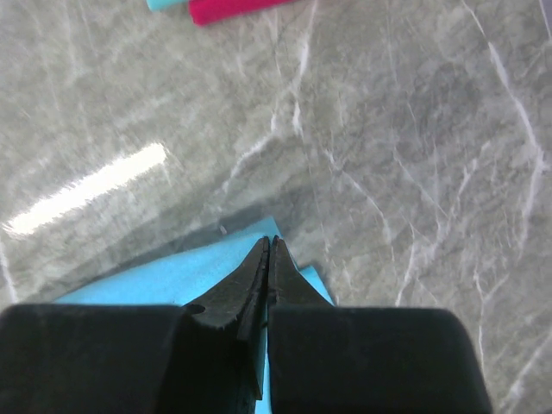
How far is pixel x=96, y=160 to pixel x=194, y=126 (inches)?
I'd say 2.7 inches.
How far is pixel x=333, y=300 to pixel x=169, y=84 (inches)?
I'd say 7.6 inches.
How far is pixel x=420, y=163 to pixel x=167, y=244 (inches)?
I'd say 7.4 inches.
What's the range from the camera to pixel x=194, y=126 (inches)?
I'd say 8.8 inches.
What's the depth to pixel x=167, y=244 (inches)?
The depth is 9.4 inches.
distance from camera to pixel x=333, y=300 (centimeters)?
The depth is 25.9 centimeters.
